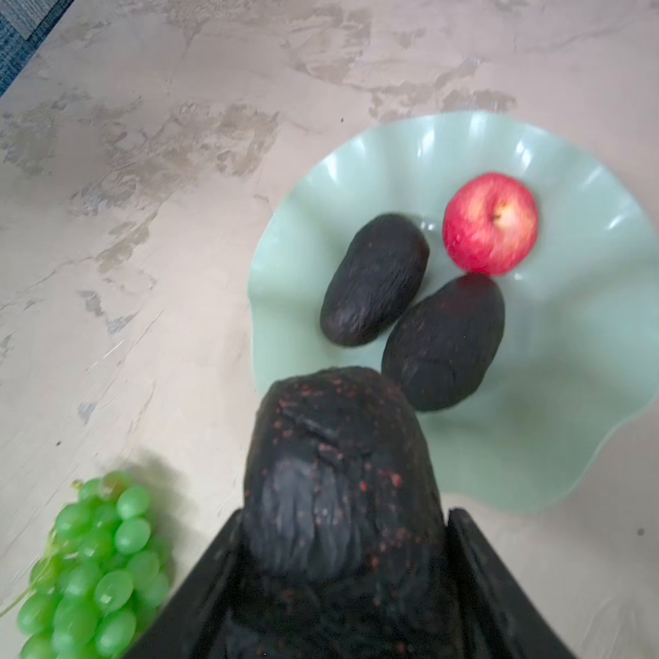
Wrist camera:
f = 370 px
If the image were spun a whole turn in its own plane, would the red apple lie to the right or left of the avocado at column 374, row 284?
Right
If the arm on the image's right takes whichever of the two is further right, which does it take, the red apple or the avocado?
The red apple
